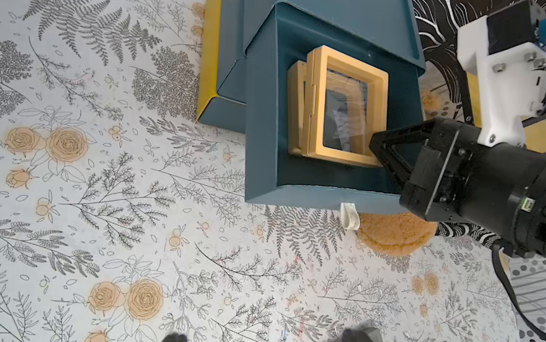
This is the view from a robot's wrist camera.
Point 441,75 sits 65.0 cm from the camera.
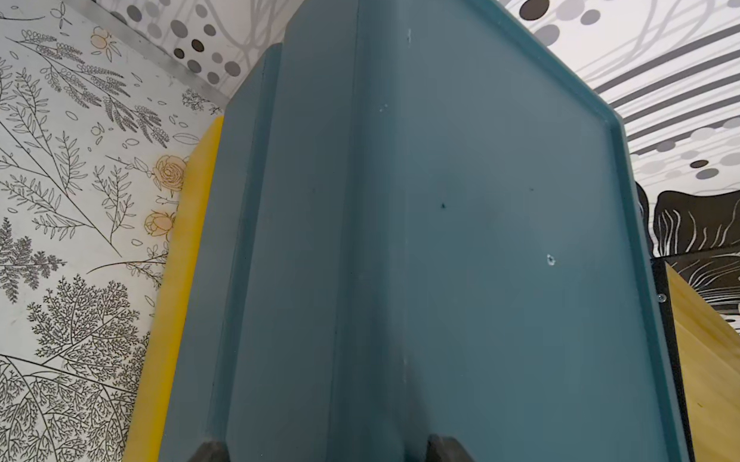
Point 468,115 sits 15.8 cm from the camera.
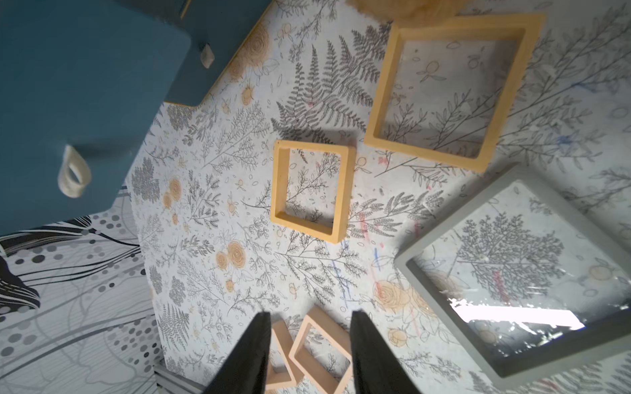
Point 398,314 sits 21.8 cm from the camera.
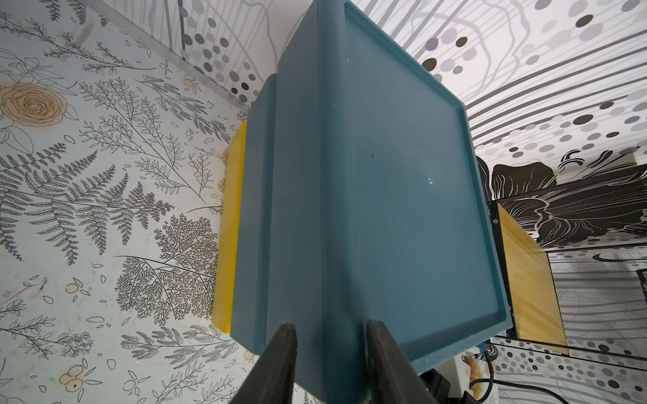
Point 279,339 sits 8.3 cm from the camera.
